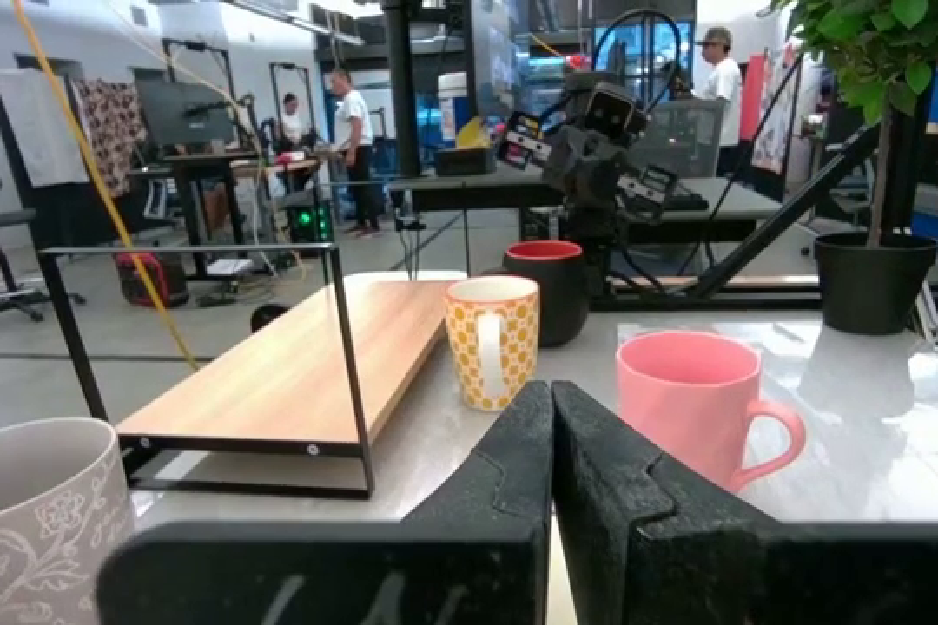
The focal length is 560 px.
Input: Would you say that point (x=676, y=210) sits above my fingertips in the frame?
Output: yes
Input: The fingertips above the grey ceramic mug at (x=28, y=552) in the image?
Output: yes
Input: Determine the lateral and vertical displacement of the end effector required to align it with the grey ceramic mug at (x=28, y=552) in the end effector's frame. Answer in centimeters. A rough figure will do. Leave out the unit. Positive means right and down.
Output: [-23, 14]
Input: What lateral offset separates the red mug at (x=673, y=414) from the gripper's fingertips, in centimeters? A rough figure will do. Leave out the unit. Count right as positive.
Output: 9
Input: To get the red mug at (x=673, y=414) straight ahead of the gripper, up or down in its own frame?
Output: down
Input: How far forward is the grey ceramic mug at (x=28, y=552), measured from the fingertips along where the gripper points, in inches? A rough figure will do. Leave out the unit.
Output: 4
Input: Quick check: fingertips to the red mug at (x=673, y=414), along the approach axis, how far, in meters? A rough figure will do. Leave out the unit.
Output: 0.20
